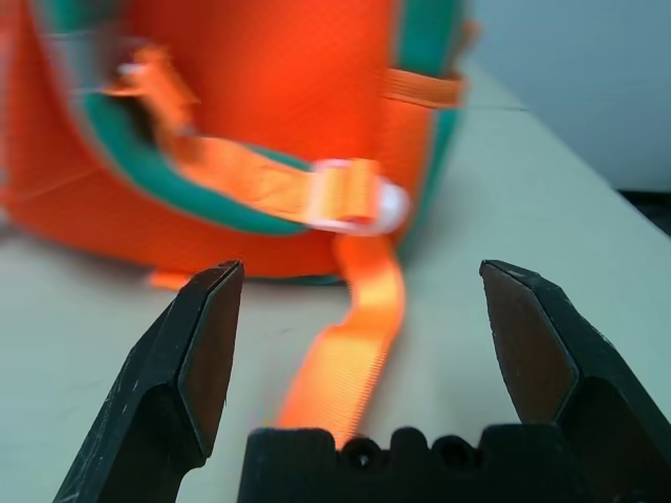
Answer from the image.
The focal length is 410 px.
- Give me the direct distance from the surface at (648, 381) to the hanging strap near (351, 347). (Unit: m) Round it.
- Best guess: 0.17m.
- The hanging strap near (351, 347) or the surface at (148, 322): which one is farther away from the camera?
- The surface at (148, 322), I'd say.
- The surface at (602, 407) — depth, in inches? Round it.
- Somewhere near 3in.
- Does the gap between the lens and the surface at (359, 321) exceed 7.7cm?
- Yes
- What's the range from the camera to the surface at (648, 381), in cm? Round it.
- Maybe 22cm.
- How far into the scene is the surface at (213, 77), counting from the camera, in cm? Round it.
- The surface at (213, 77) sits about 17cm away.
